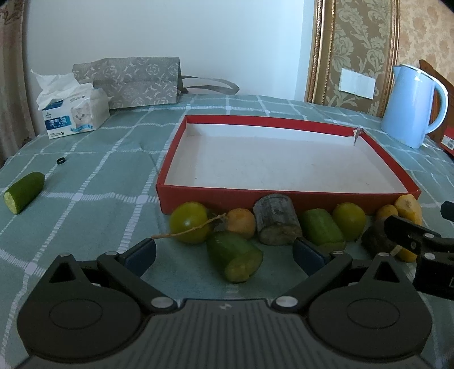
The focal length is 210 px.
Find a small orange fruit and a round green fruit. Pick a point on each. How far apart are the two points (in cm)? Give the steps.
Small orange fruit: at (241, 223), depth: about 16.0 cm
Round green fruit: at (190, 223), depth: about 15.1 cm
Offset across the image: about 3.8 cm
Depth offset = 16.0 - 15.1 = 0.9 cm
Straight-line distance = sqrt(offset across the image^2 + depth offset^2) = sqrt(3.8^2 + 0.9^2) = 3.9 cm
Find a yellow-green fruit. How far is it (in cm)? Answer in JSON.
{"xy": [349, 221], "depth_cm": 16.2}
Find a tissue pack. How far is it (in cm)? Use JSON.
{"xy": [74, 113], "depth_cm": 31.9}
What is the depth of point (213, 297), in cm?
12.9
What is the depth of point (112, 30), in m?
0.548
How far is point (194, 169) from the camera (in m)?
0.251
